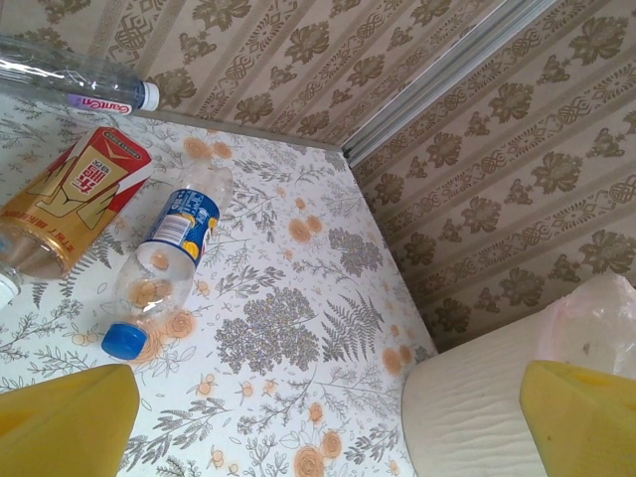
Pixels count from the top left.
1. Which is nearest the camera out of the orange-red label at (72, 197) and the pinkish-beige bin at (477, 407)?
I'd say the orange-red label.
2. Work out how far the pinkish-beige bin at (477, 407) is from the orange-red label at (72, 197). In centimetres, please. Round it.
Somewhere around 47 centimetres.
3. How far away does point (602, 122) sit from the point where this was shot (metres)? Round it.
Its depth is about 0.56 metres.
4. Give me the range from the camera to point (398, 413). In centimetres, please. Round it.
That's 53 centimetres.
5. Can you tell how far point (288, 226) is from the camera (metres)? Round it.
About 0.57 metres from the camera.
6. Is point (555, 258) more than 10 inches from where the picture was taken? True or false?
True
